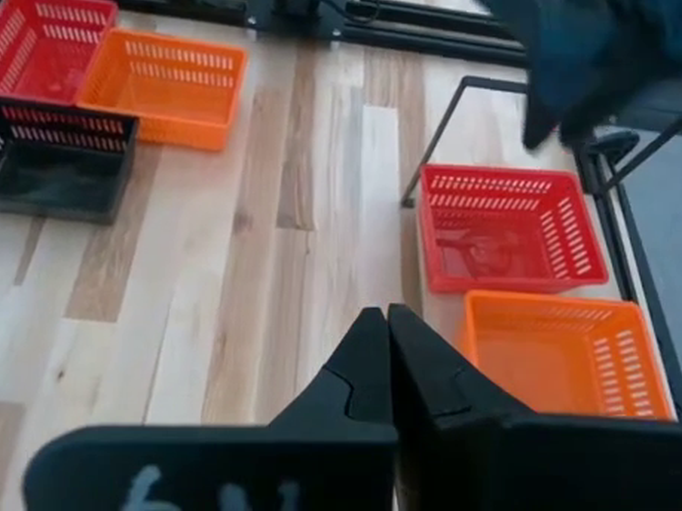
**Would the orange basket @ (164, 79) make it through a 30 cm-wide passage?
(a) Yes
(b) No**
(a) Yes

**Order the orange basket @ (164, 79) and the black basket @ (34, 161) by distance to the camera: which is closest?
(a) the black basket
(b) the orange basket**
(a) the black basket

